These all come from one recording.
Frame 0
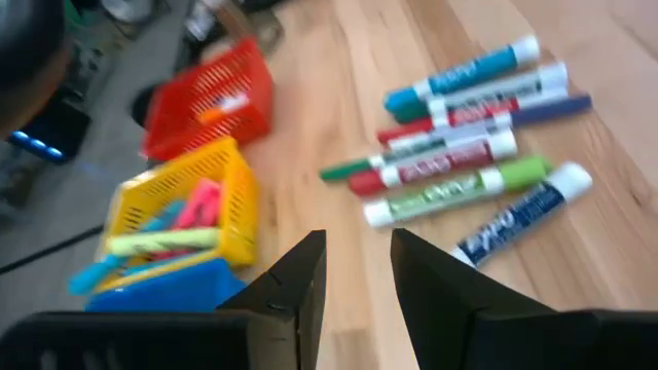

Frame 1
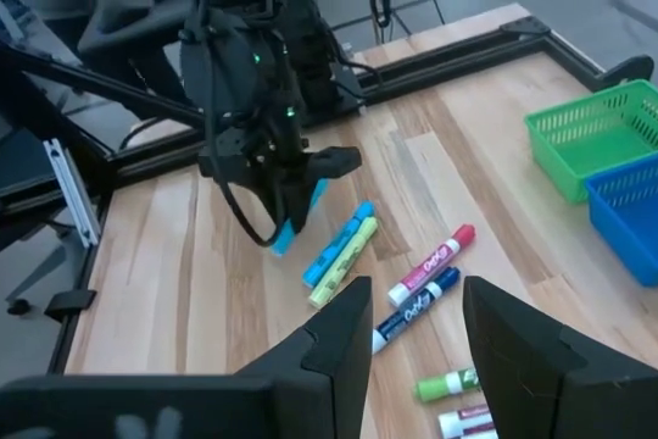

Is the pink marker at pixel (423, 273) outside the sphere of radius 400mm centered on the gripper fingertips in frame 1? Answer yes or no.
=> No
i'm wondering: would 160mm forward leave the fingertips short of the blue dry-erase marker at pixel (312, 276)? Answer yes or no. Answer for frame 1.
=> Yes
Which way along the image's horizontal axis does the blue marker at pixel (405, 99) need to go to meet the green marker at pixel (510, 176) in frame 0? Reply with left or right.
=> Right
